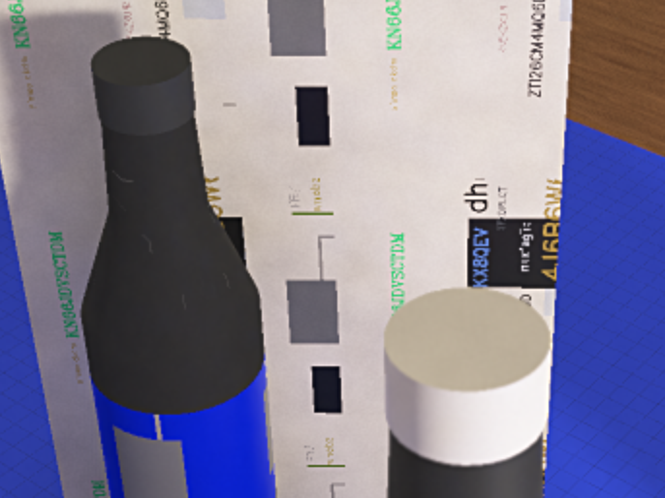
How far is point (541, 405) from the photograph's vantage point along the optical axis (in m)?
0.307

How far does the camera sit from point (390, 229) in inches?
23.93

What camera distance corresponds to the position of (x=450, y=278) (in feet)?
2.030

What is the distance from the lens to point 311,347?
2.103 ft

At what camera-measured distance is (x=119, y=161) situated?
0.540 metres

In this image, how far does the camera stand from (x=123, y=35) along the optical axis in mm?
569

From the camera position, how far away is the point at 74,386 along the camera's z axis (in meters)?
0.658

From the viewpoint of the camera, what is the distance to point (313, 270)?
2.034 feet
